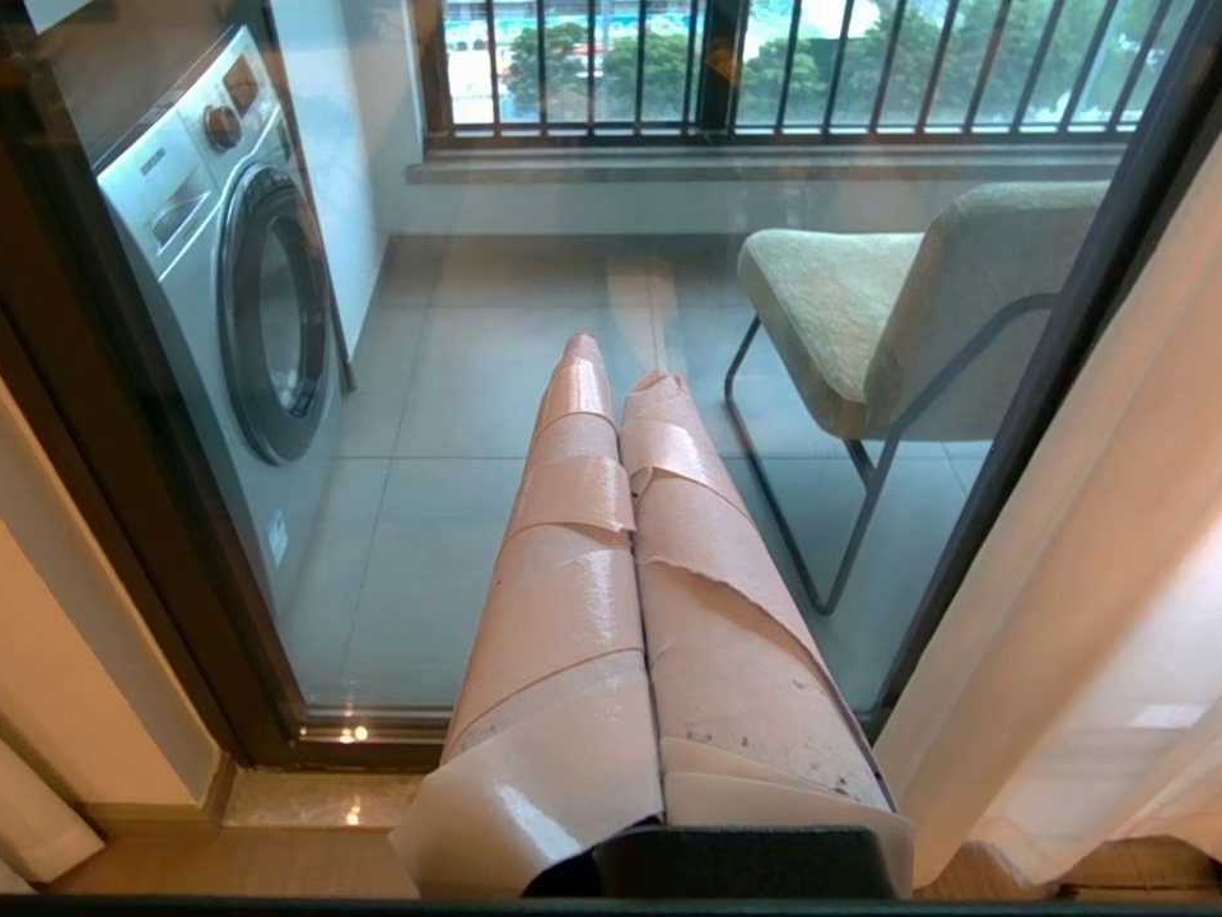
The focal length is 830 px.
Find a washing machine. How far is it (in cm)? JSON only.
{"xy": [201, 180], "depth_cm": 71.8}
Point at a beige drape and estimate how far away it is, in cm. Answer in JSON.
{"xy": [1129, 704], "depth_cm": 86.1}
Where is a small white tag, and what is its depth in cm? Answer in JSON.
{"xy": [274, 526], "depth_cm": 104.5}
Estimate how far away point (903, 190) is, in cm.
68.5
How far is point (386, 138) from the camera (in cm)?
69.2
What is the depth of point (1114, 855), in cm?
117.1
